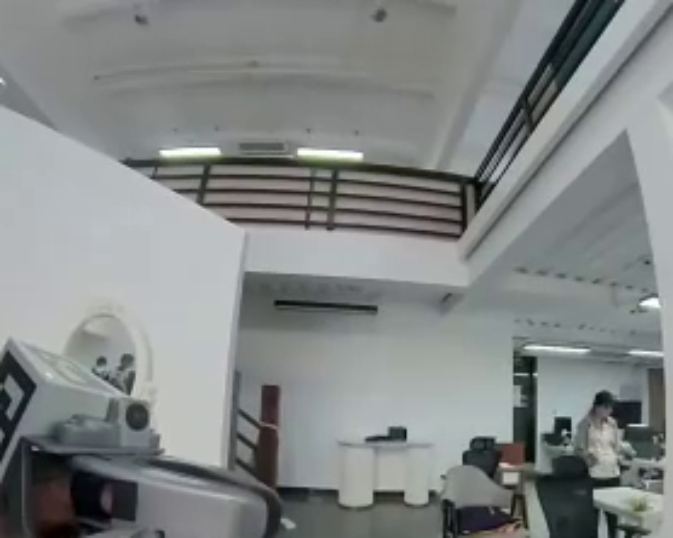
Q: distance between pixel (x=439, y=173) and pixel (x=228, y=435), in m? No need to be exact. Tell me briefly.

approx 3.4 metres

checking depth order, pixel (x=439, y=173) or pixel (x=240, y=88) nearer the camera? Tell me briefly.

It's pixel (x=439, y=173).

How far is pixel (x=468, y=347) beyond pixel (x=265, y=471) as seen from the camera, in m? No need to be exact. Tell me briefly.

Just about 1.5 metres.

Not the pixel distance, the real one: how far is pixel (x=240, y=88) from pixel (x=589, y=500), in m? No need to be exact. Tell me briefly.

Somewhere around 7.2 metres.

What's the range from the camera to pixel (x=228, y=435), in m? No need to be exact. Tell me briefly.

1.7 metres from the camera.

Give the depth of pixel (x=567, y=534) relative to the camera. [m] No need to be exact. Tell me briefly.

1.5 metres, roughly.

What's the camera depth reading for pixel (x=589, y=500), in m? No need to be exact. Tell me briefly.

It's roughly 1.7 metres from the lens.

